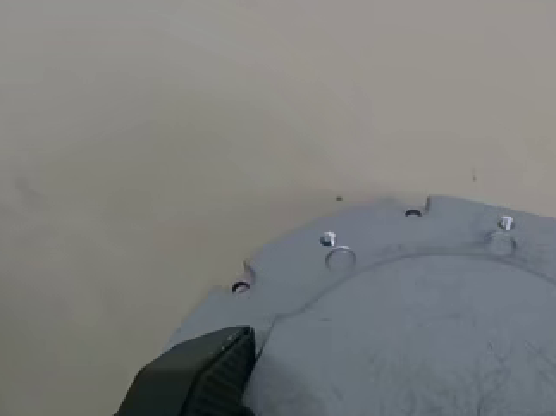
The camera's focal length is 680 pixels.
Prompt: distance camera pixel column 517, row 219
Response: 0.110 meters

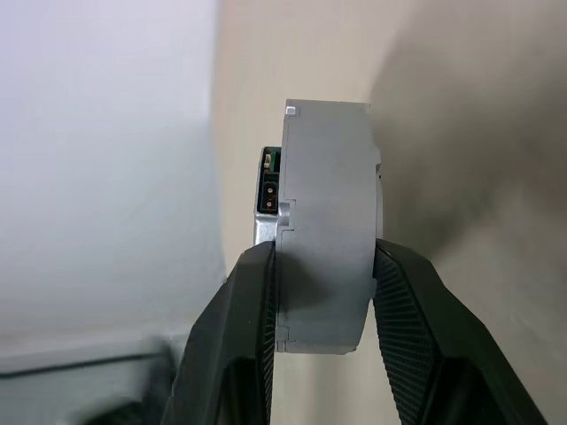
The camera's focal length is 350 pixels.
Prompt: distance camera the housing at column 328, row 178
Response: 0.090 meters

